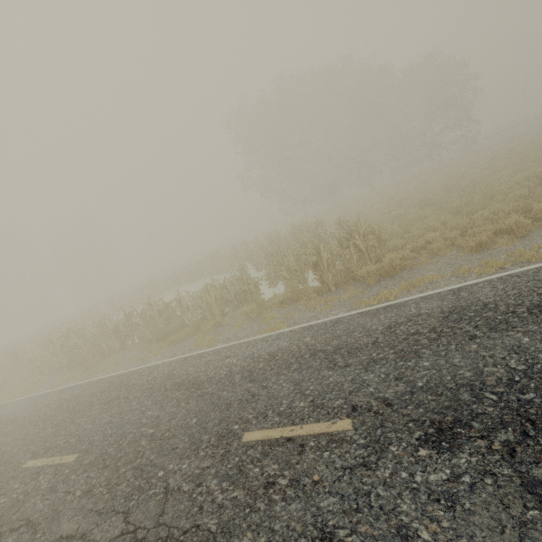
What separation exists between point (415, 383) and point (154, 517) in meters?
4.10

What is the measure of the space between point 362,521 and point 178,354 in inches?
321

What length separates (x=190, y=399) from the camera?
6.10 metres

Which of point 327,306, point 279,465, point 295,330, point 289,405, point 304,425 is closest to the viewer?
point 279,465

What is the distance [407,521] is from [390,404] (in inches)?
56.0

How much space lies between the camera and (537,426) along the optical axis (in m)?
2.87

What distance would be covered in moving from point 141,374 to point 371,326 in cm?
728

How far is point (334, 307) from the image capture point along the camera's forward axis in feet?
26.9

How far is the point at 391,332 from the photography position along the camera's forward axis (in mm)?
5508

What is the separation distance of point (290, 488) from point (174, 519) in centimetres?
164

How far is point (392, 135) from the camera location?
30859mm

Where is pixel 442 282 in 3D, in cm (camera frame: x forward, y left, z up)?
(704, -445, -30)

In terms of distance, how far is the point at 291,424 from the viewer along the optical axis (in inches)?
166

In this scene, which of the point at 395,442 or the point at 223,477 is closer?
the point at 395,442

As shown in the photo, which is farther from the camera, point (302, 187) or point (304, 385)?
point (302, 187)

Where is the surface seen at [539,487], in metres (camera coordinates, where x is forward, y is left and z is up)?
(2.43, -2.40, -1.94)

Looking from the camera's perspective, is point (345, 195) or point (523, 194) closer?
point (523, 194)

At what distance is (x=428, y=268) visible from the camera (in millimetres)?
8188

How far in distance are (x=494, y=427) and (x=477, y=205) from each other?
10.5m

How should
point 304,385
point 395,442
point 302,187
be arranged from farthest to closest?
point 302,187
point 304,385
point 395,442

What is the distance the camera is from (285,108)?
110ft
